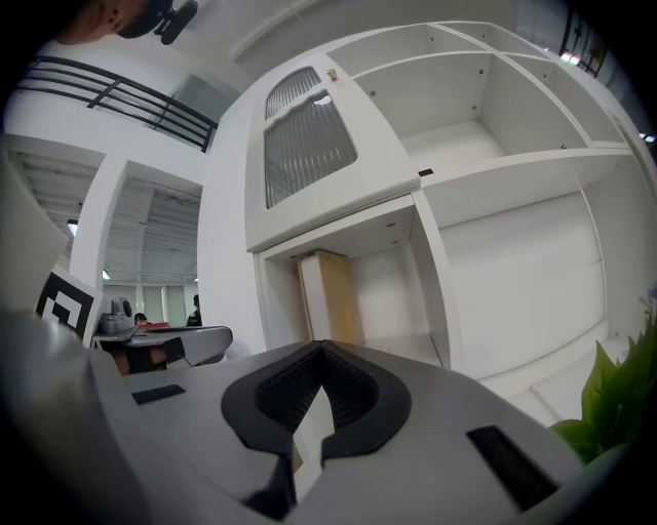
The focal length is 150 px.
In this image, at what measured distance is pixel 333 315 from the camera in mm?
254

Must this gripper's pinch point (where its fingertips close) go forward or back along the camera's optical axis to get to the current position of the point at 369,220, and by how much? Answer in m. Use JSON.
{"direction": "forward", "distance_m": 0.088}

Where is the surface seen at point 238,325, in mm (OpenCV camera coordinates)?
(-459, 329, 695)

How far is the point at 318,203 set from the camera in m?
0.205

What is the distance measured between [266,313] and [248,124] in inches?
56.40

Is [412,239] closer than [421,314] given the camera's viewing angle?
Yes

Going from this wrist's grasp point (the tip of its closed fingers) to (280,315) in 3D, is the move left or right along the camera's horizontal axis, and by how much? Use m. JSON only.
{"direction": "left", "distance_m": 0.082}

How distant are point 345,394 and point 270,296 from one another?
0.721 ft

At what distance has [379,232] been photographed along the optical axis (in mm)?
246

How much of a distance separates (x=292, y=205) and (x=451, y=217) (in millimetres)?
316

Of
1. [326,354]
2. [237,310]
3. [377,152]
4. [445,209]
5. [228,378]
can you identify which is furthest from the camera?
[237,310]

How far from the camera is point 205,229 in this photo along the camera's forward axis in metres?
0.999

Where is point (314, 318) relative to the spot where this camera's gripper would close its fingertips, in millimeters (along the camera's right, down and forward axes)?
(-17, 46, 151)

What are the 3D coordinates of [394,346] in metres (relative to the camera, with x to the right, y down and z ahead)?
(0.173, 0.223, 0.360)

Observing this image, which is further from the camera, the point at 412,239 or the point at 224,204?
the point at 224,204

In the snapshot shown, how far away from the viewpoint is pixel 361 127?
184mm

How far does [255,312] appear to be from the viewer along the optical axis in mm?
630

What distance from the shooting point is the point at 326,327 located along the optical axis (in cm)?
24.4

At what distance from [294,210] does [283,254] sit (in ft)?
0.277

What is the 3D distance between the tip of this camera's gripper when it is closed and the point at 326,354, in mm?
16

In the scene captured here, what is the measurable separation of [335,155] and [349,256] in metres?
0.237

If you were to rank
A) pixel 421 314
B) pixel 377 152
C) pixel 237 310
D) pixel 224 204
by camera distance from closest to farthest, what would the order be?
pixel 377 152 → pixel 421 314 → pixel 237 310 → pixel 224 204

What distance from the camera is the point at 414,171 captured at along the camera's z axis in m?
0.150

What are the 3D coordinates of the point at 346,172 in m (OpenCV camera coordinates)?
(0.024, -0.118, 0.189)

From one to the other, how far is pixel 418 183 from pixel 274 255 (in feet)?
0.794

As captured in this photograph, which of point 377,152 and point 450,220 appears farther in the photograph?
point 450,220

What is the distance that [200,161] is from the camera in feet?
3.824
